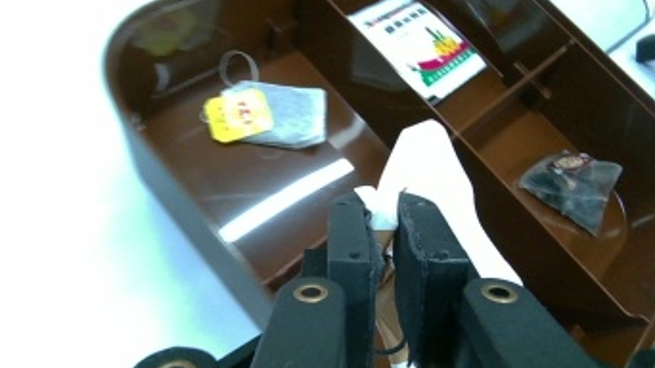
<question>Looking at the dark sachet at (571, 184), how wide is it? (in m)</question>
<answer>It measures about 0.048 m.</answer>
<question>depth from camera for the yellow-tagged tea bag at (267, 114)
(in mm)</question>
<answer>About 229 mm.</answer>
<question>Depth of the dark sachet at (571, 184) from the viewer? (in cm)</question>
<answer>25.2 cm, roughly.</answer>
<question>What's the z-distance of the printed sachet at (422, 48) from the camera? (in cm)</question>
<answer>Depth: 28.3 cm.</answer>
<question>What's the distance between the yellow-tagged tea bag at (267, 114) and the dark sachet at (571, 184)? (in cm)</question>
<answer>Roughly 18.7 cm in a straight line.</answer>
